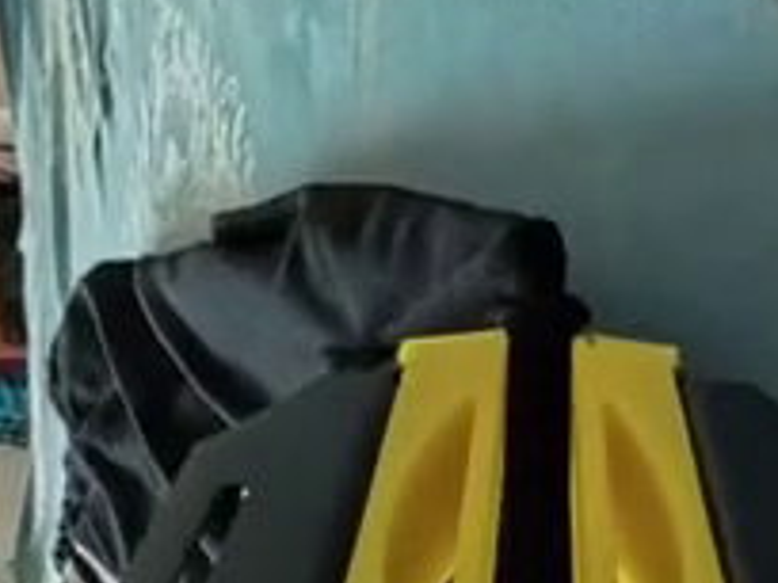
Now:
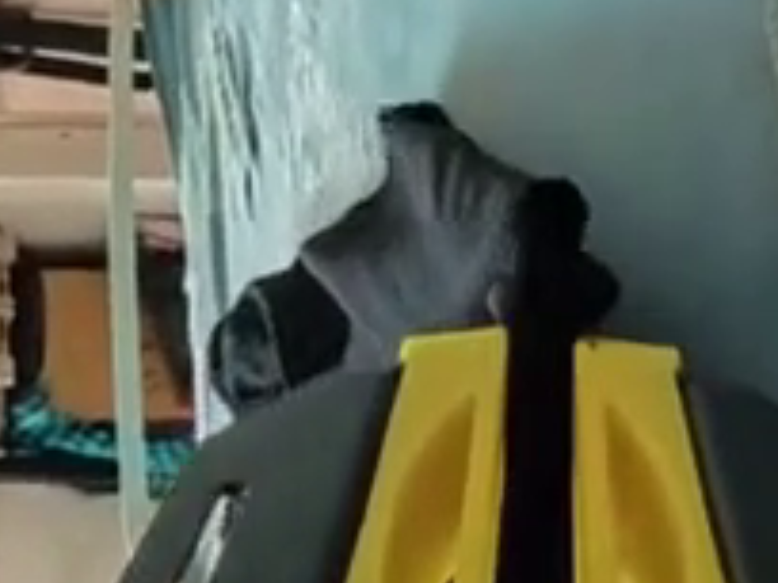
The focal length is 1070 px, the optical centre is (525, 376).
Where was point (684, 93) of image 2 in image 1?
[722, 203]
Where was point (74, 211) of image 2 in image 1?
out of view
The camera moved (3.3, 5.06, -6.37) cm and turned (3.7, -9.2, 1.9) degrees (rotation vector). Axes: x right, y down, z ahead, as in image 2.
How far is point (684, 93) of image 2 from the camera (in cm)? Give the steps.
Match in image 1: (722, 203)
Lens distortion: small
Corrected for the turn = (722, 203) rotated by (-3.7, 9.2, -1.9) degrees = (899, 258)
Disparity in x = 899 − 684 = 215 px
Pixels from centre = 899 − 525 = 374 px
Depth = (focal length × move right − pixels from centre × move ahead) ÷ disparity = (1070 × 3.3 − 374 × (-6.37)) ÷ 215 = (3531 − (-2382.38)) ÷ 215 = 5913.38 ÷ 215 = 27.5 cm
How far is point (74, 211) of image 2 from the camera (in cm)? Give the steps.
Match in image 1: out of view, so can't triangulate
Depth ≈ 220.6 cm
